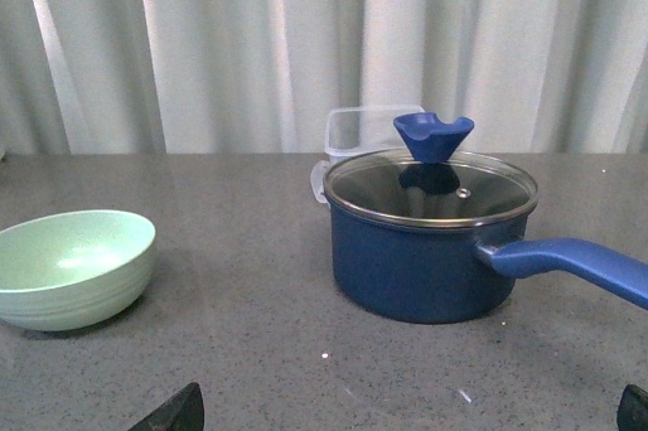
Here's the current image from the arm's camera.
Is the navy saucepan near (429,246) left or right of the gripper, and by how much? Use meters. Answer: From here, 0.038 meters to the right.
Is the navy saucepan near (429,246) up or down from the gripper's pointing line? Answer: It's down.
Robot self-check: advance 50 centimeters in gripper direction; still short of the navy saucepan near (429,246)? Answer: no
